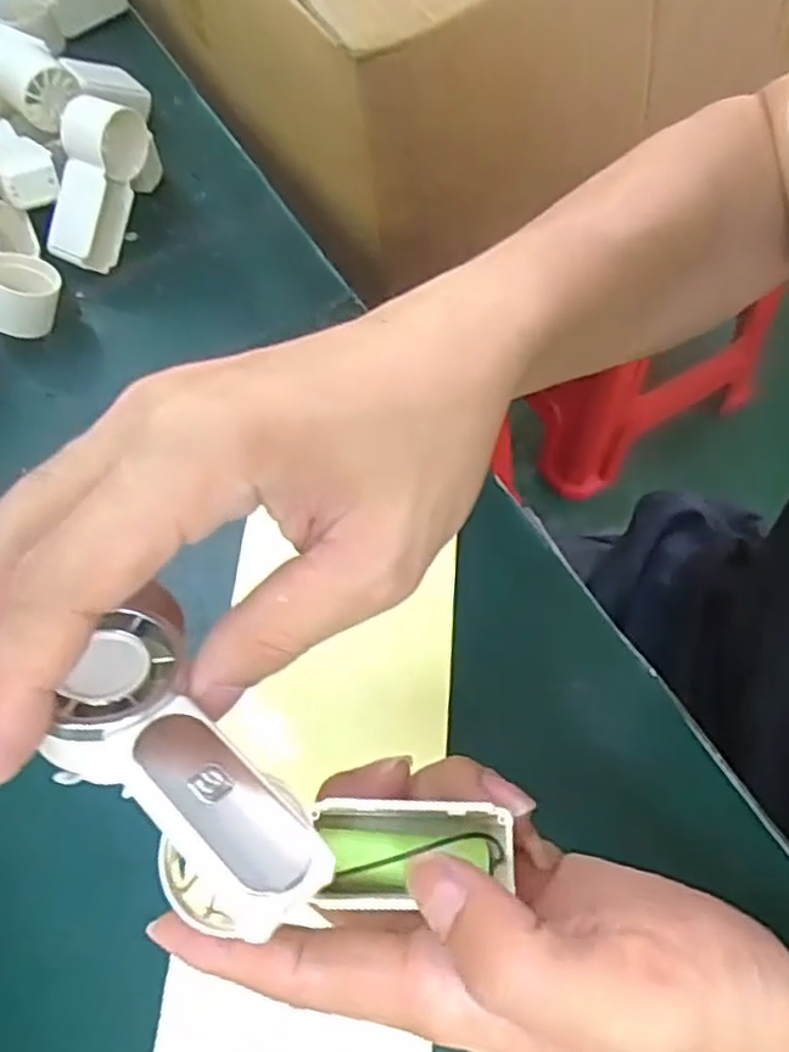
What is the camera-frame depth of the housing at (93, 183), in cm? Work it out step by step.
Edges: (116, 103), (68, 263)
Physical span across the view ≈ 10.2 cm
Apparent span = √((116 - 68)² + (263 - 103)²) = 167 px
Focal length ≈ 790 px
Depth = focal length × physical span / apparent span = 790 × 10.2 / 167 = 48.3 cm
